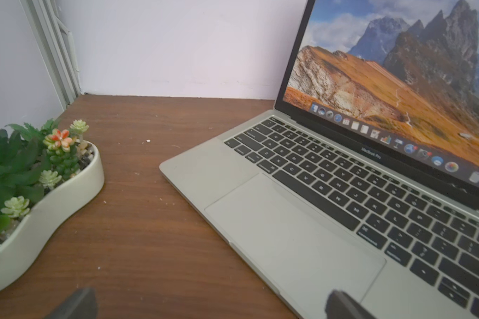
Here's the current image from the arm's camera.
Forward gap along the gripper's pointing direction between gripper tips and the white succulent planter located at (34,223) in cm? 10.1 cm
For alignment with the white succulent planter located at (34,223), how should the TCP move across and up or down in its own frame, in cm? left: 15.4 cm, then down: 5.6 cm
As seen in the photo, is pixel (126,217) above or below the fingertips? above
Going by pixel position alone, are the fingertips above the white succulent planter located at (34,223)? no
